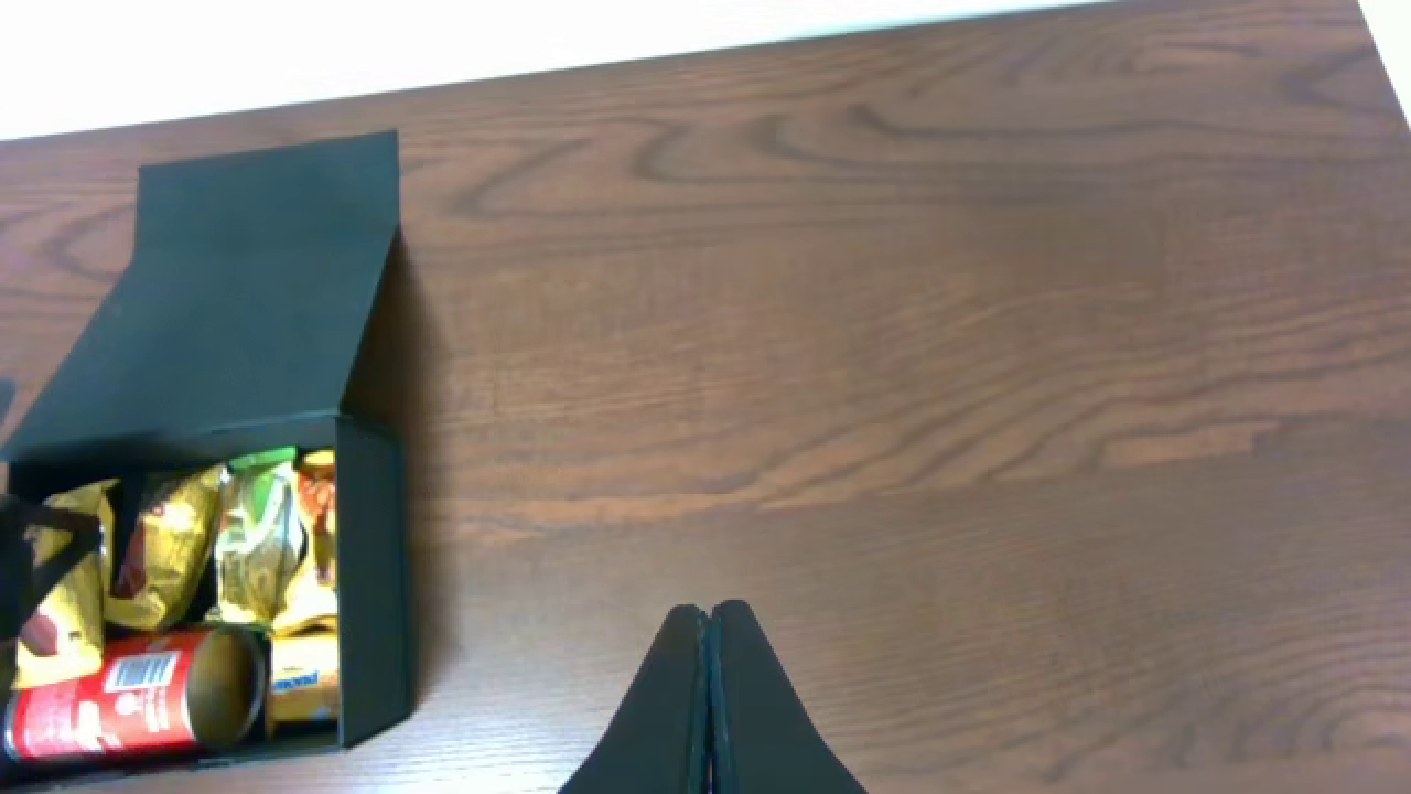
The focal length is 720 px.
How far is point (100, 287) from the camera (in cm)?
52.4
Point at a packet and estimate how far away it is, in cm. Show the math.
Location: (168, 548)
Edges: (137, 627), (199, 471)
Span in the image = √((199 - 137)² + (627 - 471)²) = 168 px
Real span ≈ 9.7 cm
Depth = focal length × real span / span in the image = 720 × 9.7 / 168 = 41.6 cm
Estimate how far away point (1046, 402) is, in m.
0.474
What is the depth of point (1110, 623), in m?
0.440
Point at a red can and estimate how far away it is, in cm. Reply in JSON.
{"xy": [173, 695], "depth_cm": 38.5}
